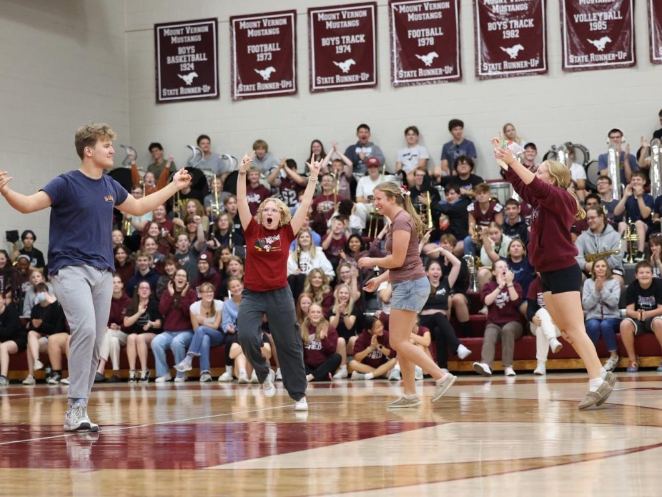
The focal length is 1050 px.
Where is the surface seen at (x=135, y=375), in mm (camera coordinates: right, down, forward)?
(-2715, 1753, 14529)

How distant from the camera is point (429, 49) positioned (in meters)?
18.7

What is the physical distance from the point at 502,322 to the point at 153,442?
8.15 m

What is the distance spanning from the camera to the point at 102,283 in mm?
6409

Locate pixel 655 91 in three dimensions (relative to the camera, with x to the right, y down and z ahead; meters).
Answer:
(5.44, -2.64, 17.52)

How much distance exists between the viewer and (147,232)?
16.5m

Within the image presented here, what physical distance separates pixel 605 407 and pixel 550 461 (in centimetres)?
280

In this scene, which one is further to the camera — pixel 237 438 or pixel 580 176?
pixel 580 176

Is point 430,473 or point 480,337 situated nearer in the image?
point 430,473

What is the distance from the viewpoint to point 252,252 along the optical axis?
7.96 meters

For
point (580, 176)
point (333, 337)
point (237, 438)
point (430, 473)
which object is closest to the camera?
point (430, 473)

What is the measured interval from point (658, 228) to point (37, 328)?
8990 mm

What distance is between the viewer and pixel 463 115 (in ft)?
60.7

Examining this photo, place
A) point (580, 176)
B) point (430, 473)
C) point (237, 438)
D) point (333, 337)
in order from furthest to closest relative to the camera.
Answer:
point (580, 176), point (333, 337), point (237, 438), point (430, 473)

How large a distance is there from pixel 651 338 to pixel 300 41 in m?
9.50

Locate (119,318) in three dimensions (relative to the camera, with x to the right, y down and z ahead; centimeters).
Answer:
(-304, 101, 1509)

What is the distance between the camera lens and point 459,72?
729 inches

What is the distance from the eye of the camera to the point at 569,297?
276 inches

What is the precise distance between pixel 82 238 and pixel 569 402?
3662 millimetres

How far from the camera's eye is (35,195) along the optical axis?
6208 millimetres

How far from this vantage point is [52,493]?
3.88 m

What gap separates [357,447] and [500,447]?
70 cm

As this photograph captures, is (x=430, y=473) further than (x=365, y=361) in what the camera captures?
No
